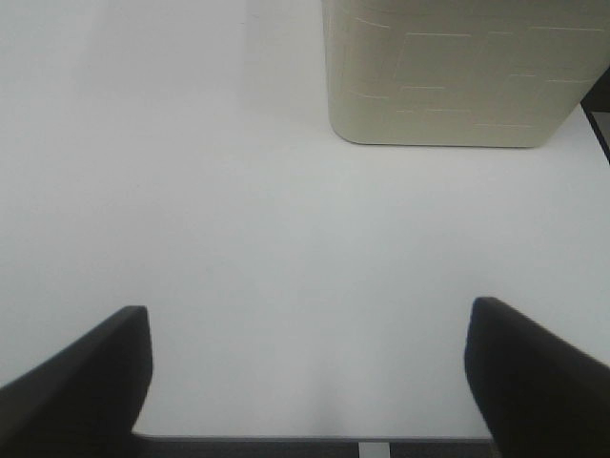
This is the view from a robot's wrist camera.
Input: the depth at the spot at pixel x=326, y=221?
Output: About 15.4 inches from the camera.
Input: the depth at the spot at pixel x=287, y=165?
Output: About 16.6 inches from the camera.
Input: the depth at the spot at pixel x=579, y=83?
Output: About 14.1 inches from the camera.
